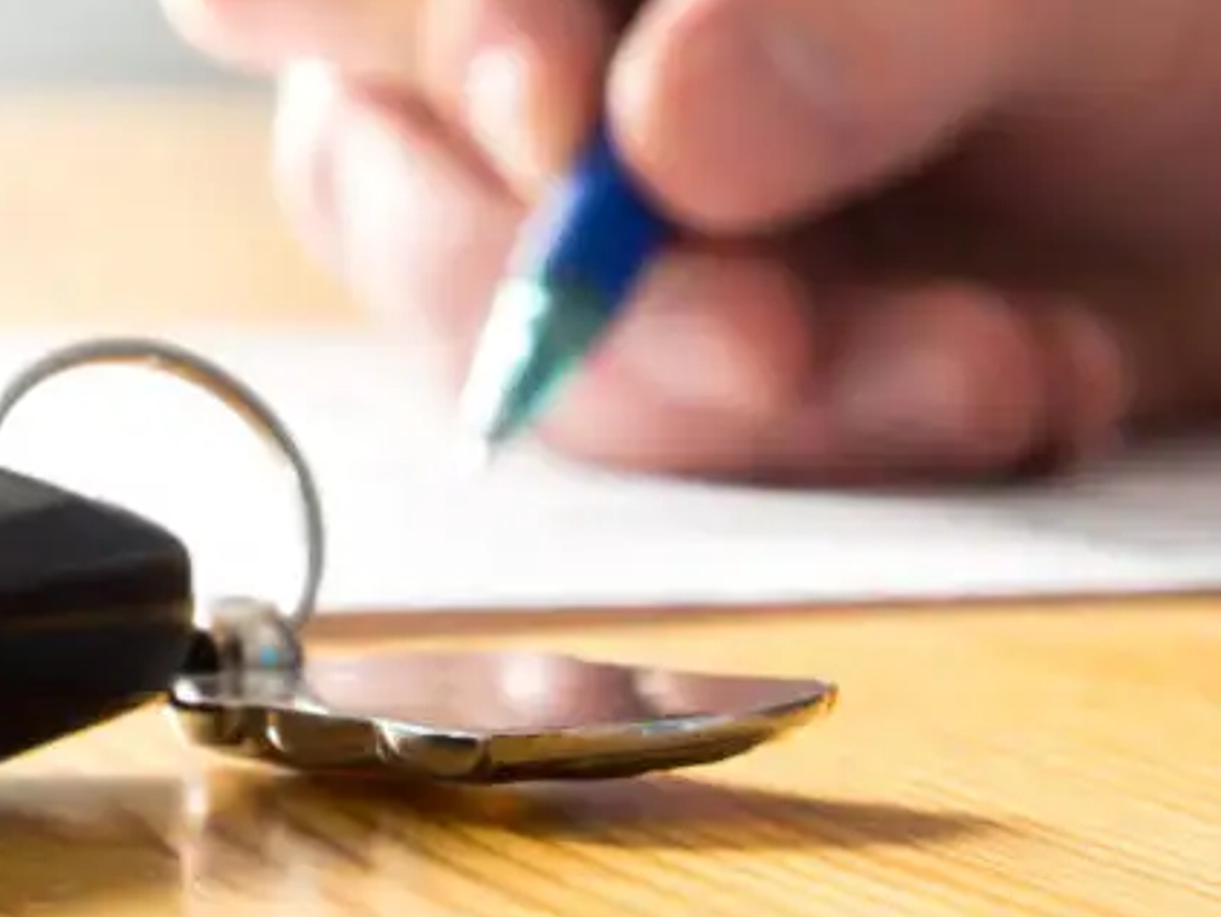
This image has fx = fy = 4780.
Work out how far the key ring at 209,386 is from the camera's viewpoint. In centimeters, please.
32.5 centimeters from the camera.

